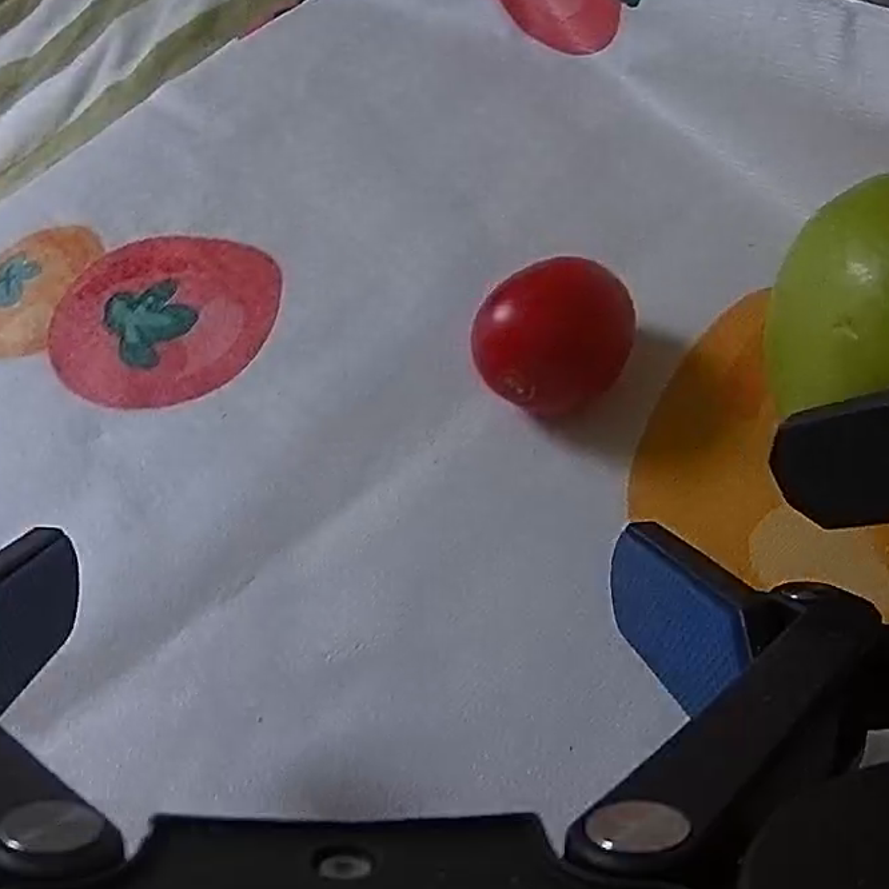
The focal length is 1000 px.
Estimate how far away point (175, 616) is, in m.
0.18
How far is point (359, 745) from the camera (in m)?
0.16
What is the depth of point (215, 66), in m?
0.32
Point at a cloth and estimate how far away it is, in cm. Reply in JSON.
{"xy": [363, 139], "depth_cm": 27.3}
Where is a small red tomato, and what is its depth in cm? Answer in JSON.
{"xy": [551, 335], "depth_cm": 18.4}
